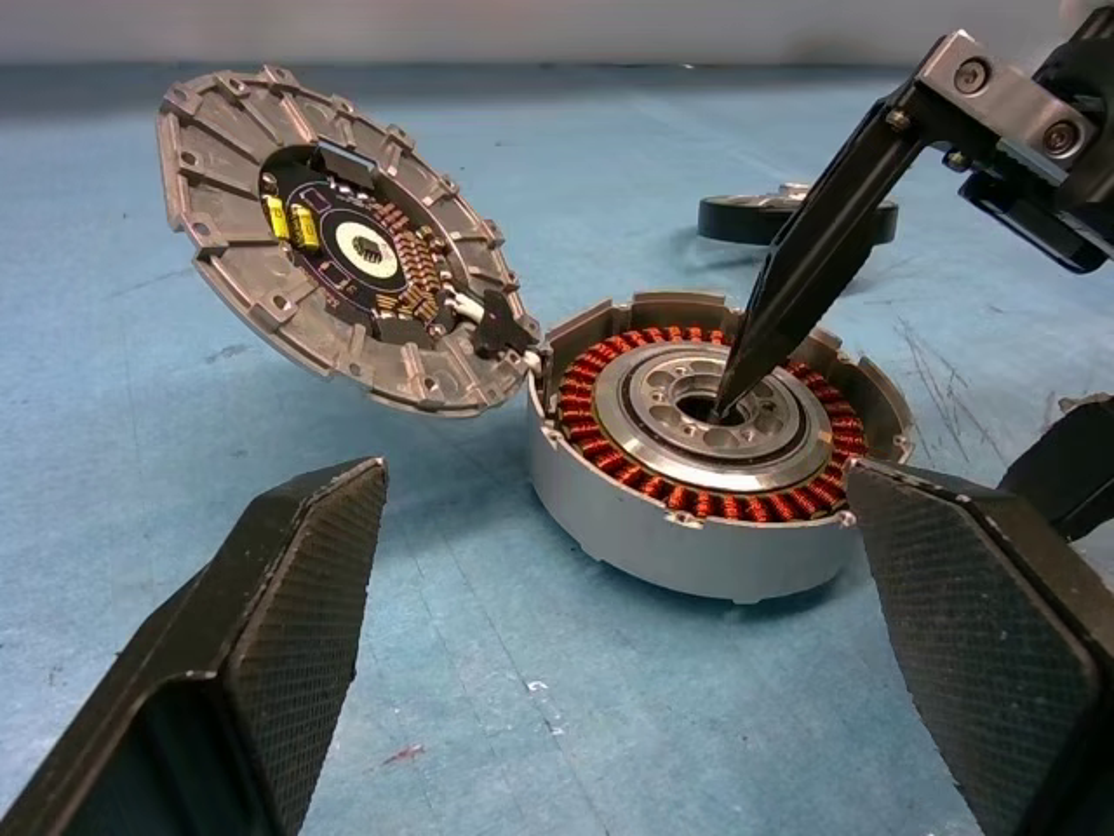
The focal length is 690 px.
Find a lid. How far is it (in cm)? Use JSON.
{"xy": [342, 248], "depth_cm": 15.7}
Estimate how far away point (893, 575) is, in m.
0.090
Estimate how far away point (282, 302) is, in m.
0.129
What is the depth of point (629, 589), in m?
0.166
